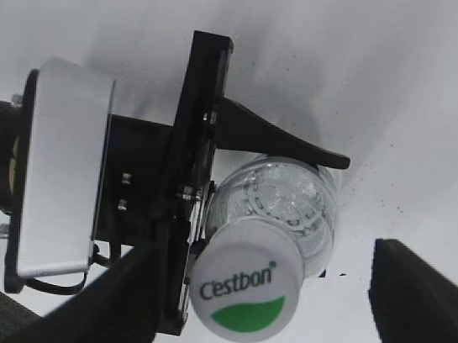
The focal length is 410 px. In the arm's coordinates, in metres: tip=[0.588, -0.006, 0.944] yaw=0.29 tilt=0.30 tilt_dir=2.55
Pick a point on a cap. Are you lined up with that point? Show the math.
Cap: pixel (248, 290)
Going straight down, the gripper lands at: (266, 273)
Error right in the image ≈ -0.004 m
Error up in the image ≈ -0.002 m
Image right, in the arm's axes = (cos(yaw), sin(yaw)) = (cos(0.29), sin(0.29)) = (0.958, 0.286)
Image up, in the arm's axes = (-sin(yaw), cos(yaw)) = (-0.286, 0.958)
Move = error right * image right + error up * image up = -0.004 * (0.958, 0.286) + (-0.002) * (-0.286, 0.958) = (-0.003, -0.003) m
Target = tip + move = (0.588, -0.006) + (-0.003, -0.003) = (0.585, -0.009) m
Distance to move = sqrt((-0.003)^2 + (-0.003)^2) = 0.004 m
Lined up (within 0.02 m)? 0.004 < 0.02, so yes
